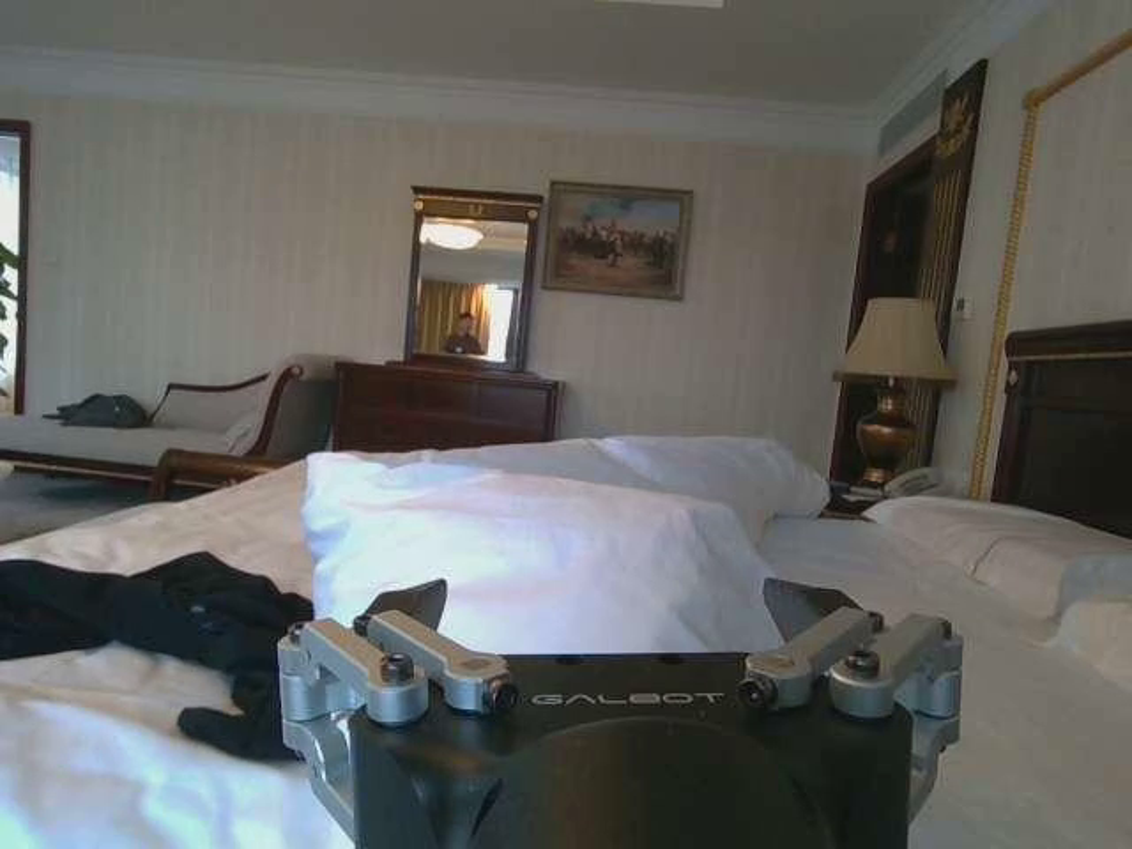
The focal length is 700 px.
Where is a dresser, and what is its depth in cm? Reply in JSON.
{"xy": [398, 405], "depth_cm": 348.3}
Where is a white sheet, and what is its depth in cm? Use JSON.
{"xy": [1035, 777], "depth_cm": 69.6}
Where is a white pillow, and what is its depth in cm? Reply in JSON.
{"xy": [556, 565], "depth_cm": 49.1}
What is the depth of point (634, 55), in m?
3.270
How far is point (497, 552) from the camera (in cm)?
51.6
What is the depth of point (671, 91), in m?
3.614
